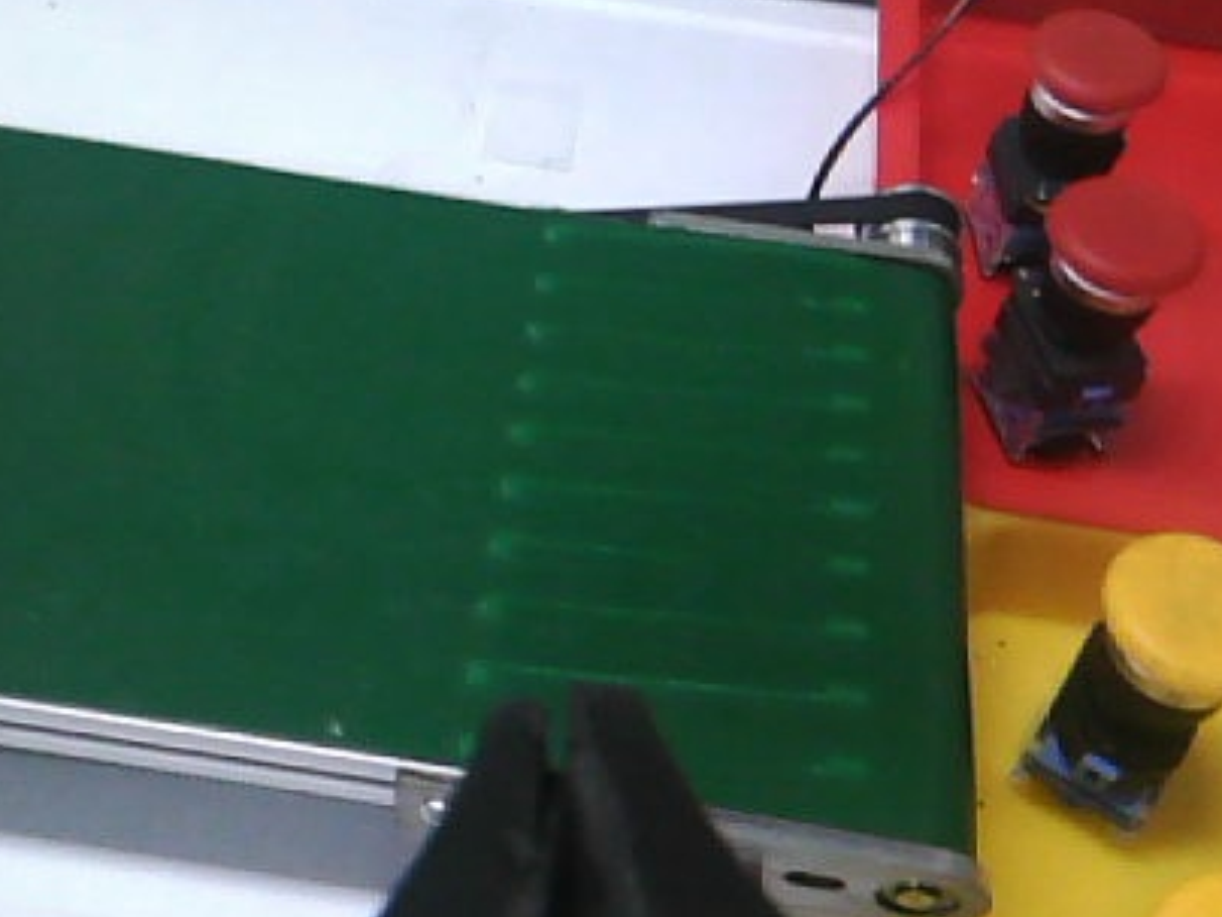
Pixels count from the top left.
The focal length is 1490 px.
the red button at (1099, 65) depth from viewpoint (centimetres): 40.2
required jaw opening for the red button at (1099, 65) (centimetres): 3.4
